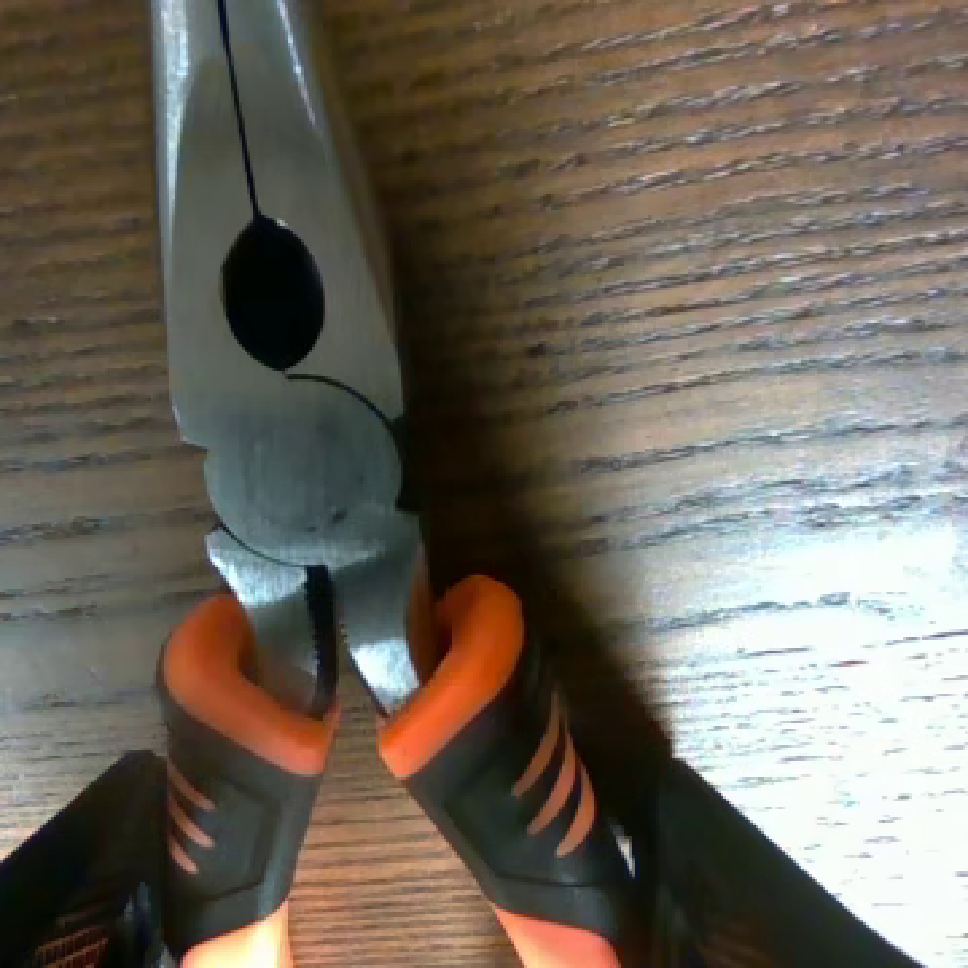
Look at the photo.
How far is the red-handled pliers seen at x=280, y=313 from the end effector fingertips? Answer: About 2 inches
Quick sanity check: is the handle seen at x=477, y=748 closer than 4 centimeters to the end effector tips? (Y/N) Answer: Y
